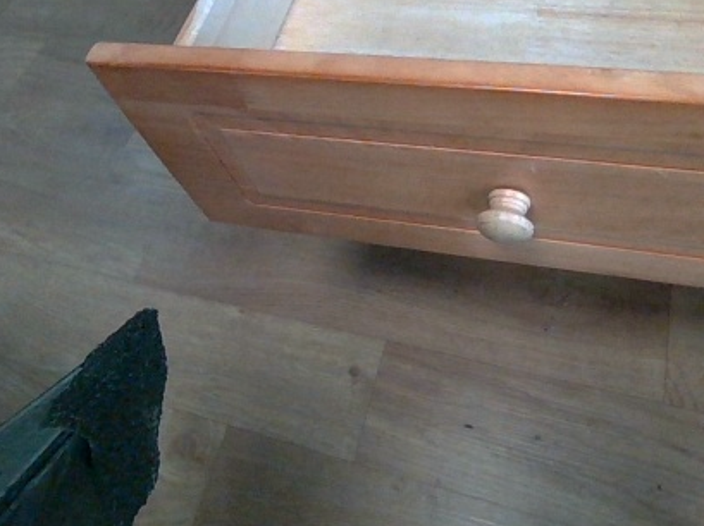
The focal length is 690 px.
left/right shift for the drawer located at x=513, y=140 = Right by 4.4 centimeters.
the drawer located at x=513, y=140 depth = 26.4 centimeters.
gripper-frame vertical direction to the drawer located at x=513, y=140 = Down.
